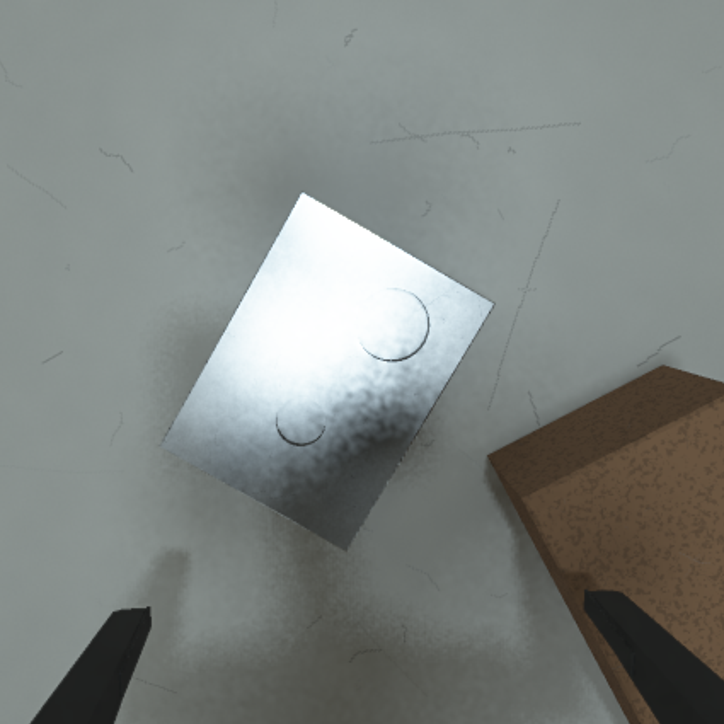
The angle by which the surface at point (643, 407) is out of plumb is 0 degrees.
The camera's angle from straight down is 8 degrees.
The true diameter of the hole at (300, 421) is 1.4 centimeters.
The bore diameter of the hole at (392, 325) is 2.1 centimeters.
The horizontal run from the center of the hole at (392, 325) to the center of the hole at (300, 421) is 3.7 centimeters.
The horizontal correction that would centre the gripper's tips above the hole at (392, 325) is 5.7 centimeters.
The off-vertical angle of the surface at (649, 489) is 90 degrees.
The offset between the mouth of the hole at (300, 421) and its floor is 0.3 centimeters.
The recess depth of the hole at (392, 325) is 0.4 centimeters.
